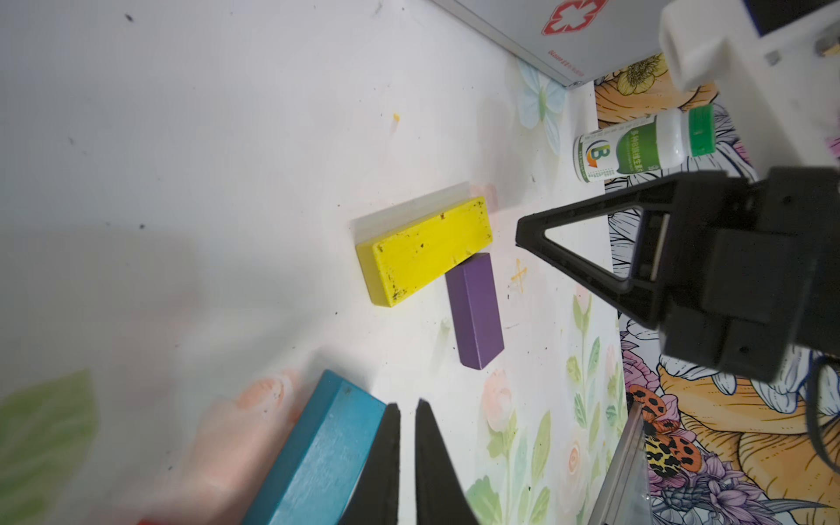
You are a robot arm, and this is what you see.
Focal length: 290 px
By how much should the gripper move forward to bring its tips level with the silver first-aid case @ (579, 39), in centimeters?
21.2 cm
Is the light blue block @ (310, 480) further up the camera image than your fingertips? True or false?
false
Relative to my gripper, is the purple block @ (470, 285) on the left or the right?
right
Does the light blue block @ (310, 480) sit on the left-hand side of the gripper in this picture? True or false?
true
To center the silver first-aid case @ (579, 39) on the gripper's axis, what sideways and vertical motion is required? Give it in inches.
right by 5.2 in; up by 4.9 in
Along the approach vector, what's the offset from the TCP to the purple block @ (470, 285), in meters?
0.082 m
